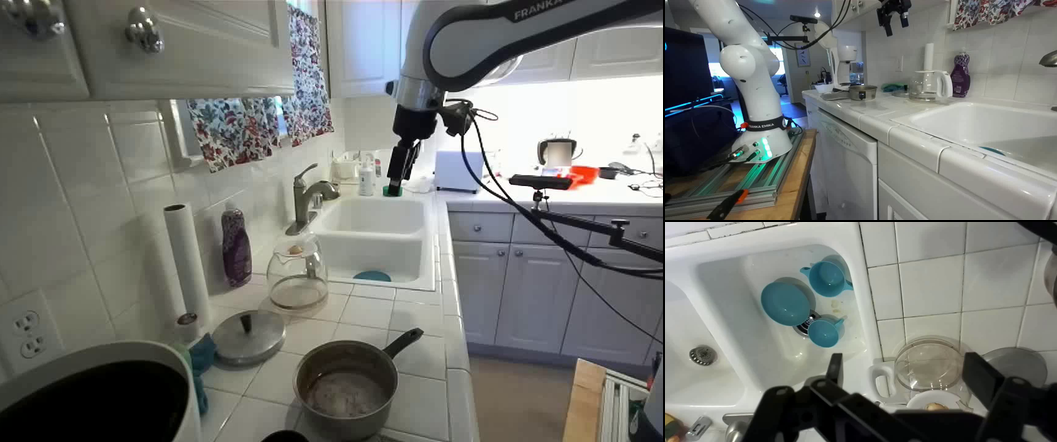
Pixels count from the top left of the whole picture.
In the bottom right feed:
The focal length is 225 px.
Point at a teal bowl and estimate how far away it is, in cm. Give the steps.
Position in the image: (786, 304)
Edges: (770, 283), (800, 323)
Apparent size = √((800 - 770)² + (323 - 283)²) = 50 px
Physical size ≈ 14.3 cm
Distance from the camera = focal length × physical size / apparent size = 225 × 14.3 / 50 = 64.3 cm
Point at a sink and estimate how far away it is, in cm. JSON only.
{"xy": [856, 283], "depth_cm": 43.4}
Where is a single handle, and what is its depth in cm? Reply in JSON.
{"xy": [823, 333], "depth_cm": 72.3}
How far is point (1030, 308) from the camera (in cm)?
42.2
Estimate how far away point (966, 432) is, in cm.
8.4
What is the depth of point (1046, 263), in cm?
37.6
